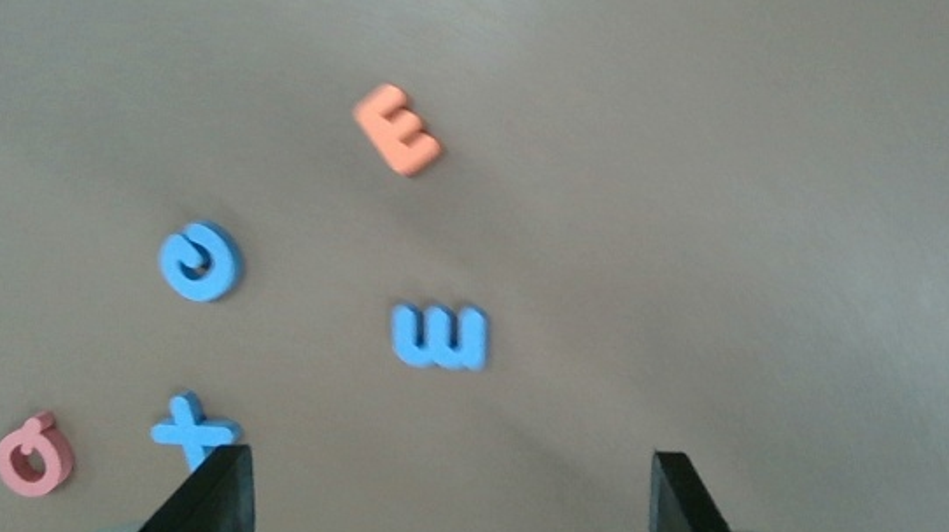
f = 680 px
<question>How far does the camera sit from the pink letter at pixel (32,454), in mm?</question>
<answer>311 mm</answer>
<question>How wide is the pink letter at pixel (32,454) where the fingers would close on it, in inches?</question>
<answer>1.4 in</answer>
